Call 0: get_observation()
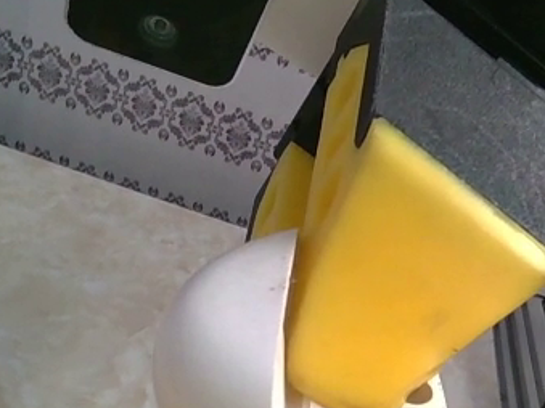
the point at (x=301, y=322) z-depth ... 0.09 m
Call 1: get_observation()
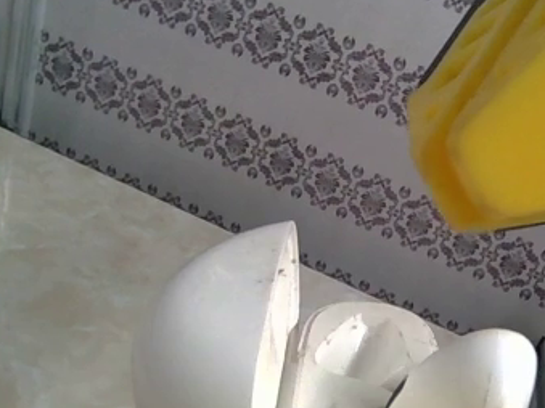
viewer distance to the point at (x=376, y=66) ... 0.69 m
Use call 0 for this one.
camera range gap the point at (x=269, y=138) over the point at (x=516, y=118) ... 0.67 m
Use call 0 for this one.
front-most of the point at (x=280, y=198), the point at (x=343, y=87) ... the point at (x=343, y=87)
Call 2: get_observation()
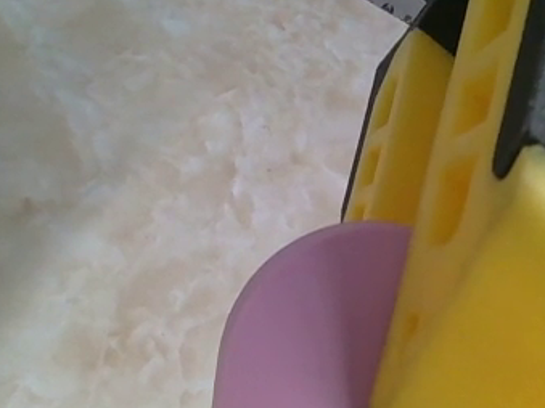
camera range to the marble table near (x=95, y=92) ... 0.41 m
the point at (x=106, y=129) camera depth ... 0.39 m
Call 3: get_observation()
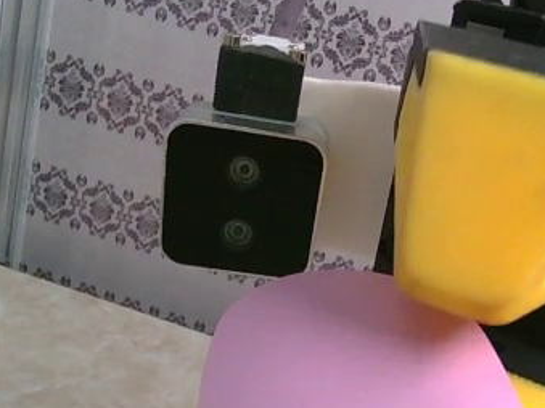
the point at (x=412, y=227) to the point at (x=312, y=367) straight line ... 0.02 m
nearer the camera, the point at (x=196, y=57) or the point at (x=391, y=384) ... the point at (x=391, y=384)
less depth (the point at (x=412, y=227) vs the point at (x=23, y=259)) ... the point at (x=412, y=227)
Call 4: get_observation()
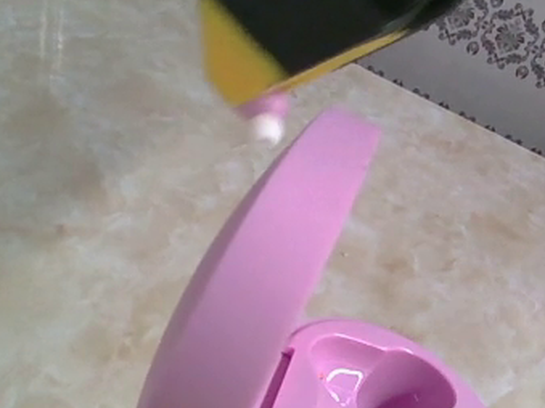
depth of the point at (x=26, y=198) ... 0.40 m
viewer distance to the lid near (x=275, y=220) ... 0.06 m
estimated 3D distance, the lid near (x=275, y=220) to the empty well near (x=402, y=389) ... 0.05 m
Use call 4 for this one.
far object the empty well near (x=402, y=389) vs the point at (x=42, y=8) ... the point at (x=42, y=8)
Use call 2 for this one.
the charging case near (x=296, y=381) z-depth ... 0.07 m
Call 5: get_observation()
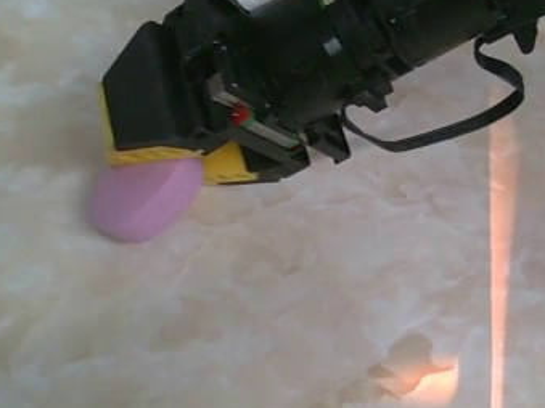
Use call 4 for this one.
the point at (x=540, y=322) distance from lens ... 0.43 m
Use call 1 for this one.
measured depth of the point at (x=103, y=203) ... 0.71 m
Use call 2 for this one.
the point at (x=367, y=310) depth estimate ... 0.08 m
